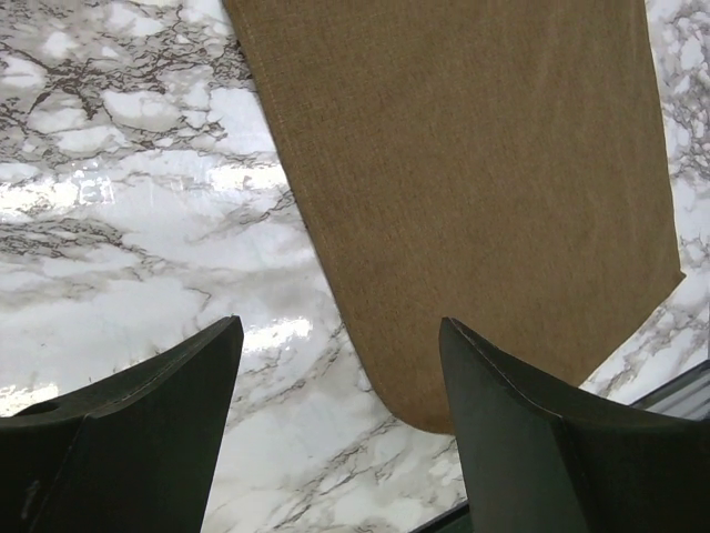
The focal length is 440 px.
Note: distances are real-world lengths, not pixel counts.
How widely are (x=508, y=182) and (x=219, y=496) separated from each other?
1.160 feet

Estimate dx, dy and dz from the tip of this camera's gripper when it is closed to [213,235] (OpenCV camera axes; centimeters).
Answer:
(-8.7, -4.2, 13.0)

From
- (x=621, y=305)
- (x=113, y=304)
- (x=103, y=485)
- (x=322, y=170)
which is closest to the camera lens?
(x=103, y=485)

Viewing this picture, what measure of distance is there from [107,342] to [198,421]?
180 millimetres

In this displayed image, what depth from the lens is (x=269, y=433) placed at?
0.312 metres

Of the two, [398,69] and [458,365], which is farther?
[398,69]

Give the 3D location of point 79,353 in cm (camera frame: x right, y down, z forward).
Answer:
(-16.1, 4.7, 24.8)

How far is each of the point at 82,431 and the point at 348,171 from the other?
0.278 meters

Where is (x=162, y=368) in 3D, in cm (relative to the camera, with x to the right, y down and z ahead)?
(-4.4, 2.2, 9.8)

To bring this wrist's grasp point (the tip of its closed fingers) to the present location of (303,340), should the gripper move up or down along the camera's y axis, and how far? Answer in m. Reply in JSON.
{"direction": "down", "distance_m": 0.031}

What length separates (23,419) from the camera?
0.219 feet

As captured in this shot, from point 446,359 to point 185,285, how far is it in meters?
0.191

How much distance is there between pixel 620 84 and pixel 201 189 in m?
0.467

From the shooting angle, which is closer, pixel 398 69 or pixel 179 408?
pixel 179 408

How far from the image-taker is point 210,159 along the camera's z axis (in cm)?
27.3

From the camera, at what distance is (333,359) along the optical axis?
33.2 centimetres

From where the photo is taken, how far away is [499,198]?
1.318 ft

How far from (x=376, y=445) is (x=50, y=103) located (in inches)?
12.75

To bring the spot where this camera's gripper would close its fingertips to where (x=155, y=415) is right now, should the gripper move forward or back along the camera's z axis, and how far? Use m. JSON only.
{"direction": "back", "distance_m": 0.061}

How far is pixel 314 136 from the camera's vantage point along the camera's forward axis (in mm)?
306

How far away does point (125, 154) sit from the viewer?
25.0 cm

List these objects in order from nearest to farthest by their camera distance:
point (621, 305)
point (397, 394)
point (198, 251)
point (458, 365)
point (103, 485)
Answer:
point (103, 485) < point (458, 365) < point (198, 251) < point (397, 394) < point (621, 305)

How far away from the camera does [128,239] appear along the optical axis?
25.5cm

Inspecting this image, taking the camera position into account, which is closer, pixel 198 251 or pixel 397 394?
pixel 198 251

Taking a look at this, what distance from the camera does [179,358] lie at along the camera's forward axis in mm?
103

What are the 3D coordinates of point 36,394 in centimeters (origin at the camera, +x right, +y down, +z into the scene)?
(-18.0, 6.9, 24.0)

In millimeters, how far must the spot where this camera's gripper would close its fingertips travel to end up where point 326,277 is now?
174
